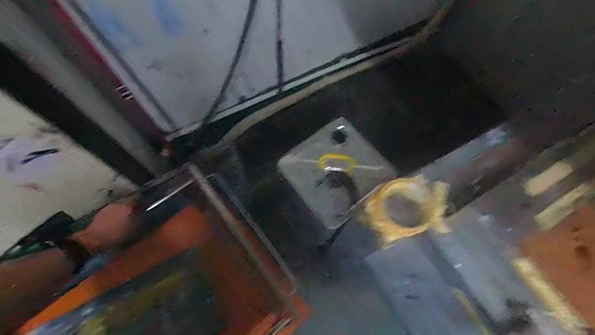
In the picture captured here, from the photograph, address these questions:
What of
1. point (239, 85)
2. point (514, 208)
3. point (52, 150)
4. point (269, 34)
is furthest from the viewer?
point (239, 85)

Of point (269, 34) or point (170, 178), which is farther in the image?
point (269, 34)

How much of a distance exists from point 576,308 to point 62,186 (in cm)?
93.0

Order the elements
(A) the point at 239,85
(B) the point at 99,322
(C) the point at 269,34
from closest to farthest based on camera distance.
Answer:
(B) the point at 99,322 < (C) the point at 269,34 < (A) the point at 239,85

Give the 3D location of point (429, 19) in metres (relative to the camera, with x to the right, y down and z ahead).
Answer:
(0.627, -0.703, 1.372)

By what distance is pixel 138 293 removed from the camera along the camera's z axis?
833mm

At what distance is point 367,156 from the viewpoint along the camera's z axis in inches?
32.00

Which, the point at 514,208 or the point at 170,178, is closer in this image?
the point at 514,208

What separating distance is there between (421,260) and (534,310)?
168 millimetres

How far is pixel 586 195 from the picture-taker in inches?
16.03

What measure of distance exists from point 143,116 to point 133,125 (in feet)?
0.231

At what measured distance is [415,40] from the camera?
1428 mm

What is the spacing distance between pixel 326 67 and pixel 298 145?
0.810 meters

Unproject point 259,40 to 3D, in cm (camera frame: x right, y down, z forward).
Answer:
(-14.2, -47.0, 106.6)

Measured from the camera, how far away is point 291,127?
62.85 inches

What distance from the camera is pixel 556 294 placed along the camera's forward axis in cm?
34.7

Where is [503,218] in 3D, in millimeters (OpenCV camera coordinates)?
(279, 69, 389)

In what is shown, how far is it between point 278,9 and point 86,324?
1123 millimetres

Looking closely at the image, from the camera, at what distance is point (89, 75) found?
2.469 feet

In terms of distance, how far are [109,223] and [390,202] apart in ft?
2.127

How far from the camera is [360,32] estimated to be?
1.342 metres

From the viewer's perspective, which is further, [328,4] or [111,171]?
[328,4]

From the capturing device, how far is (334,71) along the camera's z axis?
1470mm
